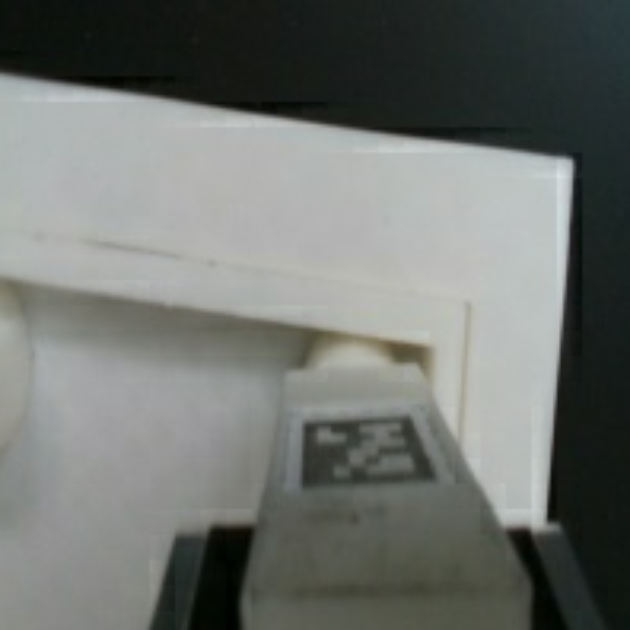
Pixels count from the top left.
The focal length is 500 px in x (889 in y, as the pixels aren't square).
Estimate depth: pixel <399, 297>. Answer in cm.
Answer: 12.0 centimetres or so.
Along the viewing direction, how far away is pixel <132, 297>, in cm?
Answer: Approximately 12.7 centimetres.
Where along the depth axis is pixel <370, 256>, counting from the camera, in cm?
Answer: It's roughly 11.9 centimetres from the lens.
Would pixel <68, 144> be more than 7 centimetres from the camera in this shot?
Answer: Yes.
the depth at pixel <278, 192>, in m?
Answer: It's roughly 0.120 metres from the lens.
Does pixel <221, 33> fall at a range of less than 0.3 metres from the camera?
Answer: Yes.
